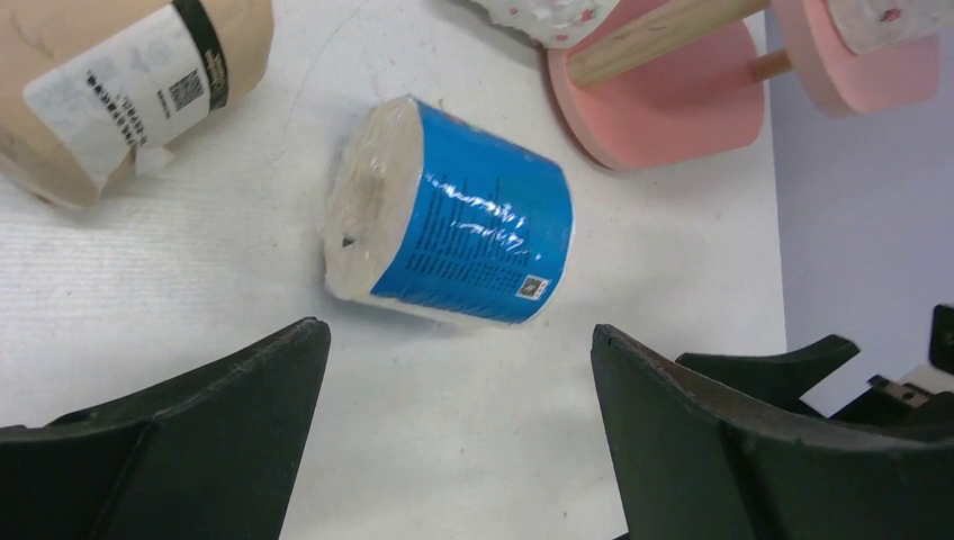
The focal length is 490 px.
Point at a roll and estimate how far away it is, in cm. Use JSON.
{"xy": [448, 231], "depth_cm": 21.8}
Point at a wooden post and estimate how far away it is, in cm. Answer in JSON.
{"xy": [681, 21], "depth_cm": 32.4}
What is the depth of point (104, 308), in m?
0.224
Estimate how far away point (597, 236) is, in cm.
44.6
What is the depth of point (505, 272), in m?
0.242
